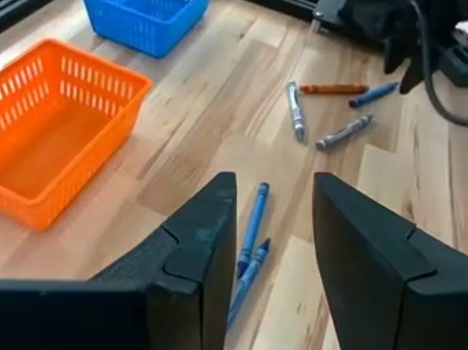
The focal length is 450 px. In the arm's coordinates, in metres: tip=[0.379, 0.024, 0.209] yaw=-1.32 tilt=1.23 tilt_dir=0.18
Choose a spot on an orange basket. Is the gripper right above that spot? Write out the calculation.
Orange basket: at (32, 129)
Where the gripper would land: below the image
Offset right in the image: about -0.160 m
Offset up in the image: about 0.224 m
Image right, in the arm's axes = (cos(yaw), sin(yaw)) = (cos(-1.32), sin(-1.32)) = (0.248, -0.969)
Image up, in the arm's axes = (-sin(yaw), cos(yaw)) = (0.969, 0.248)
Move = offset right * image right + offset up * image up = -0.160 * (0.248, -0.969) + 0.224 * (0.969, 0.248) = (0.177, 0.211) m
Target = tip + move = (0.379, 0.024) + (0.177, 0.211) = (0.556, 0.235) m
Length of the move = sqrt(0.177^2 + 0.211^2) = 0.275 m
Lined up (within 0.02 m)? 0.275 >= 0.02, so no
